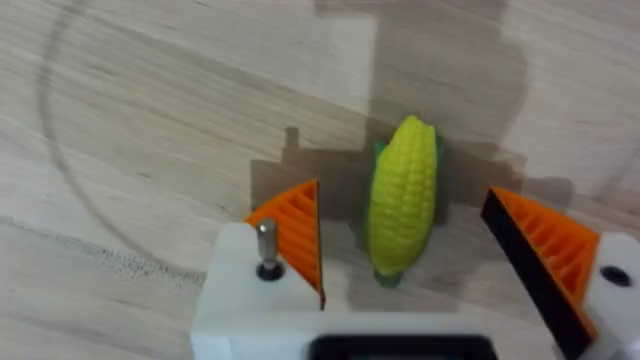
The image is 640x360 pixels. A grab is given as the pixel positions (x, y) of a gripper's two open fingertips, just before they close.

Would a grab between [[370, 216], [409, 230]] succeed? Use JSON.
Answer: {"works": false, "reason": "too_narrow"}

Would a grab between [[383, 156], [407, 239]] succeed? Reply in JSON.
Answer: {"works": false, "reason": "too_narrow"}

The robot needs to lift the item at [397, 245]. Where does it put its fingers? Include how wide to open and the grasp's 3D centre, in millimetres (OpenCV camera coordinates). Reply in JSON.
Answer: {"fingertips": [[347, 195], [445, 204]], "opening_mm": 54, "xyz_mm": [44, 9, 203]}

